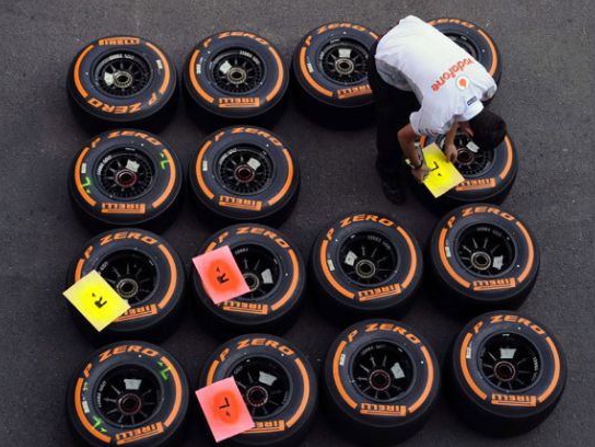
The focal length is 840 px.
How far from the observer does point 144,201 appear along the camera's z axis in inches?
266

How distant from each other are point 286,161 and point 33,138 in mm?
2334

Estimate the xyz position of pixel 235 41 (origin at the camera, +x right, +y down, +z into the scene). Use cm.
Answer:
(-55, -162, 745)

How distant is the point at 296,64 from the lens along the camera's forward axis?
7.43m

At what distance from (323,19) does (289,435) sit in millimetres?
4136

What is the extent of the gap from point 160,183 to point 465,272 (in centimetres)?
256

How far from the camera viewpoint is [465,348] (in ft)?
20.7

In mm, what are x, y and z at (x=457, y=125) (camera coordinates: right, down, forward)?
(1233, -754, 6407)

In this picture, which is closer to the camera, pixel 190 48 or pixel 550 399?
pixel 550 399

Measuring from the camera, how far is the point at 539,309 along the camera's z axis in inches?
275

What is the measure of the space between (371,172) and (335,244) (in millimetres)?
1101

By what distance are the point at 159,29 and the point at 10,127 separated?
65.5 inches

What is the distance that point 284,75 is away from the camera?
736 centimetres

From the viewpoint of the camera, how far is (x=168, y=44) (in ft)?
26.1

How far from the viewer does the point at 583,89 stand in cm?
796

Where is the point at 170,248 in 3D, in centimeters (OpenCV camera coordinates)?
(-100, 19, 659)

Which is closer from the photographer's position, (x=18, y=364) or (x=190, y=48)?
(x=18, y=364)

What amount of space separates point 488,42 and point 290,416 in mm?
3879

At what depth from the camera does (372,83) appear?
21.8 ft

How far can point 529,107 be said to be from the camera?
25.8ft

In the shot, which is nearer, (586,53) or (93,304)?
(93,304)
